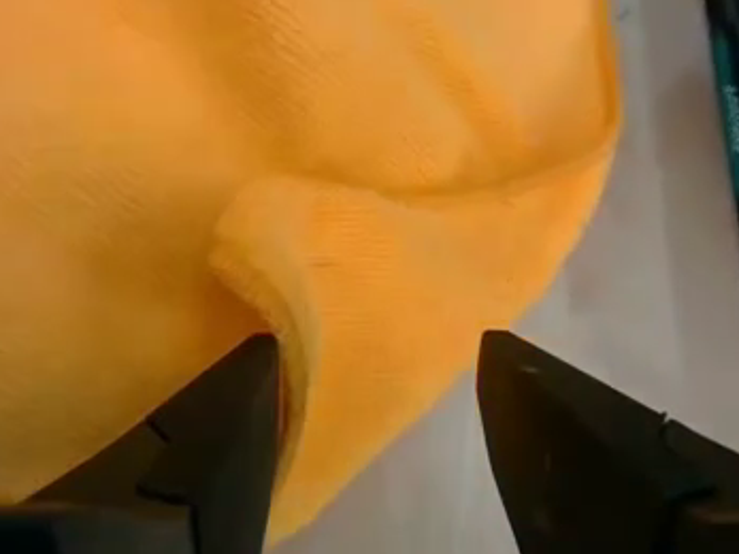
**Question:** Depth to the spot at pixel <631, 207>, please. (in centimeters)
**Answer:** approx. 23 centimeters

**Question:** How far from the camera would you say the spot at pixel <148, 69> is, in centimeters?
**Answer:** approx. 13 centimeters

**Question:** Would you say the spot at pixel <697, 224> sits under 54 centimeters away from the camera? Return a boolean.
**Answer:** true

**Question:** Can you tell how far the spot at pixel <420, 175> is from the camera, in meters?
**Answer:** approx. 0.17 meters

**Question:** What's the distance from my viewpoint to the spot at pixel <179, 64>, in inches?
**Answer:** approx. 5 inches

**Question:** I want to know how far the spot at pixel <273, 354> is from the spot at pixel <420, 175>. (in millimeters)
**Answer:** approx. 82 millimeters

